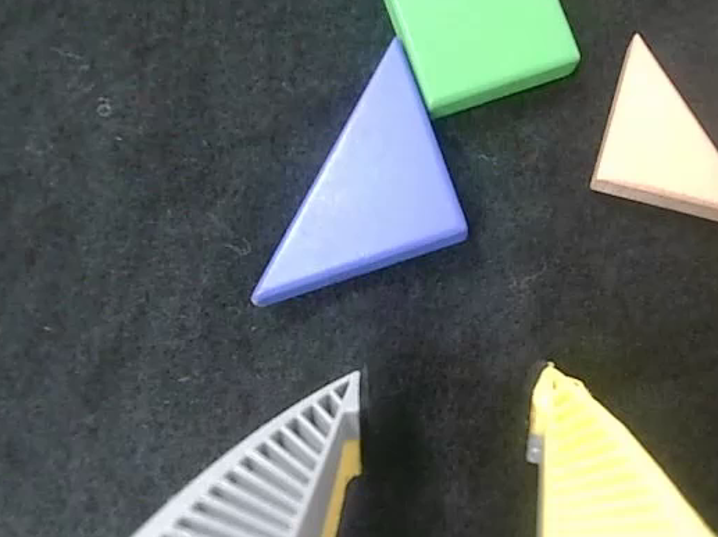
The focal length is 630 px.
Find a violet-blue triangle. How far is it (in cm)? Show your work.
Position in the image: (372, 183)
Edges: (321, 169), (456, 243)
Apparent size = √((456 - 321)² + (243 - 169)²) = 154 px
Actual size ≈ 3.3 cm
Distance from the camera = focal length × actual size / apparent size = 630 × 3.3 / 154 = 13.5 cm
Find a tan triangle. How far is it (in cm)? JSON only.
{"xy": [663, 142], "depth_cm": 13.4}
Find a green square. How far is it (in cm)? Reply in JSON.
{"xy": [479, 27], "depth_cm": 13.9}
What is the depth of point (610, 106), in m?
0.14
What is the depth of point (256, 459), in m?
0.10
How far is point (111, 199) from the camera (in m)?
0.15
